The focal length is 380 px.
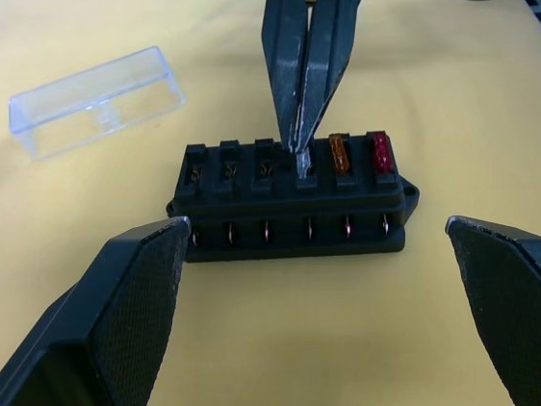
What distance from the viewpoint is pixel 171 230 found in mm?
90

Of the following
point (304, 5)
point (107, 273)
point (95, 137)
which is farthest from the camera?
point (95, 137)

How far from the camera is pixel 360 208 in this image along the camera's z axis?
0.141 metres

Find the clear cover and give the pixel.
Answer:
(97, 102)

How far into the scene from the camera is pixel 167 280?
87 millimetres

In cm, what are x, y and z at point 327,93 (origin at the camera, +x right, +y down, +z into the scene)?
(2.0, -3.8, 13.1)

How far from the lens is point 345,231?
0.148 metres

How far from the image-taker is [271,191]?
0.470 ft

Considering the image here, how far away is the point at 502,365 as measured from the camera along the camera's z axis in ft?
0.256

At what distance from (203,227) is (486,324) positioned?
4.05 inches

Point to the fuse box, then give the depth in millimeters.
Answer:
[292, 205], 142 millimeters

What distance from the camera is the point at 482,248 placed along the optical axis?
84 mm

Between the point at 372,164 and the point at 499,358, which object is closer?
the point at 499,358

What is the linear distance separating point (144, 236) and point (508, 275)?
74 millimetres

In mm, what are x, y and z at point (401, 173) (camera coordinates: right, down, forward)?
(60, -13, 171)

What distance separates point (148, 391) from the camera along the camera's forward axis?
75 mm

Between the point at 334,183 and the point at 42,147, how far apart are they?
17.6 centimetres

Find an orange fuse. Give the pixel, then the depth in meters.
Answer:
(339, 153), 0.132 meters

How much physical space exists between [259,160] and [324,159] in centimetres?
2.6

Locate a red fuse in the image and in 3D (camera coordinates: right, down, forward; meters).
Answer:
(378,149), at (0.040, -0.020, 0.140)

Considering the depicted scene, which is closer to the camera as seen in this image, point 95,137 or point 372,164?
point 372,164
